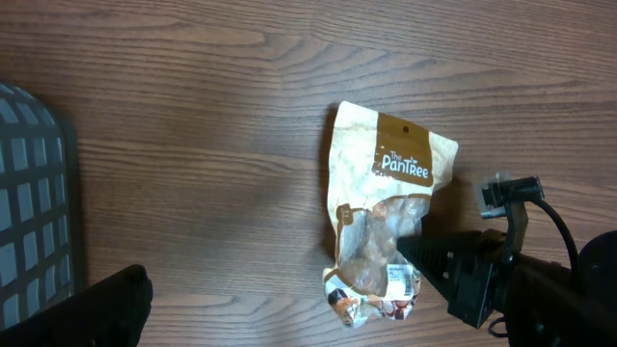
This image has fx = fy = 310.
- The surface at (415, 271) is how far from the surface at (454, 295)? Say it as you would aloud.
- Six centimetres.
- How far away does the surface at (415, 271) sit from the point where this was shot? Say it as you would aloud.
- Thirty-four centimetres.
- Along the viewing direction, how far away is the surface at (454, 295)? Say it as you would aloud.
- Twenty-eight centimetres.
- Find the depth of the surface at (415, 221). Say it as you would aloud.
- Thirty-three centimetres.
- Next, the distance between the surface at (390, 175) and the surface at (438, 297). Say it as you would aloud.
- Eighteen centimetres.
- is the surface at (277, 324) closer than 70 centimetres to the camera
(yes/no)
- Yes.
